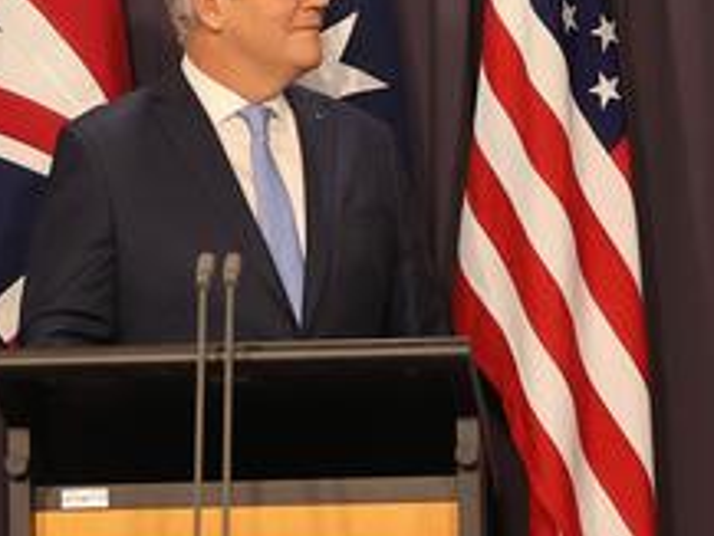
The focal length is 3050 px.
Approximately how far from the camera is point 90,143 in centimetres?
497

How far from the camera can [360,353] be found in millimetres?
4174

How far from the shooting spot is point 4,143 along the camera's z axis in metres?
5.92

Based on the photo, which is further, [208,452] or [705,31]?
[705,31]

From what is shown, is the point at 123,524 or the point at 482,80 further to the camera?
the point at 482,80

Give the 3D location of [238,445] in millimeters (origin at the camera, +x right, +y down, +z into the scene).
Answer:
(-180, 269, 4633)

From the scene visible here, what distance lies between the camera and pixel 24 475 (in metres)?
4.27

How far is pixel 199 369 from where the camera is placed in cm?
398

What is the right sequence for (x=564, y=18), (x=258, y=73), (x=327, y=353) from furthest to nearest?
(x=564, y=18)
(x=258, y=73)
(x=327, y=353)

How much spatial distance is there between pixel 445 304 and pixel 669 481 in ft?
2.49

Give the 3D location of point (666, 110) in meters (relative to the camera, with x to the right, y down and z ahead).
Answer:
(0.63, -0.32, 6.23)

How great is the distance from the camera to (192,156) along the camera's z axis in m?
4.99

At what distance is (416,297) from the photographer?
5118mm

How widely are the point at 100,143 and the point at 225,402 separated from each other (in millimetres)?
1065

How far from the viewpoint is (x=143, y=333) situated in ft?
16.0

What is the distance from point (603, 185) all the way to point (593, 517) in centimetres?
64

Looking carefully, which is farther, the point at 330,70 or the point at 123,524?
the point at 330,70

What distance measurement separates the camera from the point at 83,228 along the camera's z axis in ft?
16.1

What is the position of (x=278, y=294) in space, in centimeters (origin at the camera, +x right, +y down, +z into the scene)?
(-13, 4, 490)

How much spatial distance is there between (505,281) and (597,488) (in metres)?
0.43

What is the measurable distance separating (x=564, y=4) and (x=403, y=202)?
104 centimetres

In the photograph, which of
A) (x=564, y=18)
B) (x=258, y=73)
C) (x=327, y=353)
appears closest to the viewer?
(x=327, y=353)

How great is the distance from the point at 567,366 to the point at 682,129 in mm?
655
